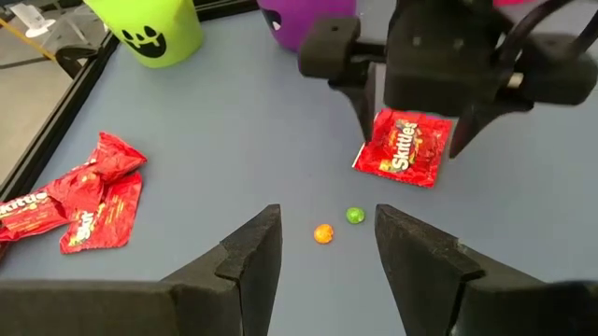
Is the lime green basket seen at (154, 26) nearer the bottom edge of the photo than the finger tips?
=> No.
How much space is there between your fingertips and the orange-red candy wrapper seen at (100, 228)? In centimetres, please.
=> 28.3 centimetres.
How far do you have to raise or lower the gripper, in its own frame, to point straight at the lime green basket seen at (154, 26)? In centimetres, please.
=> 10.2 centimetres up.
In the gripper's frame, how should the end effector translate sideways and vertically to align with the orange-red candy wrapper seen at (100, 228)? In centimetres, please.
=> 21.0 centimetres to the left, 9.9 centimetres down.
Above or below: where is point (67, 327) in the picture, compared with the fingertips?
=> Below.
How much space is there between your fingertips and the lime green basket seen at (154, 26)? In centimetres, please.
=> 42.6 centimetres.
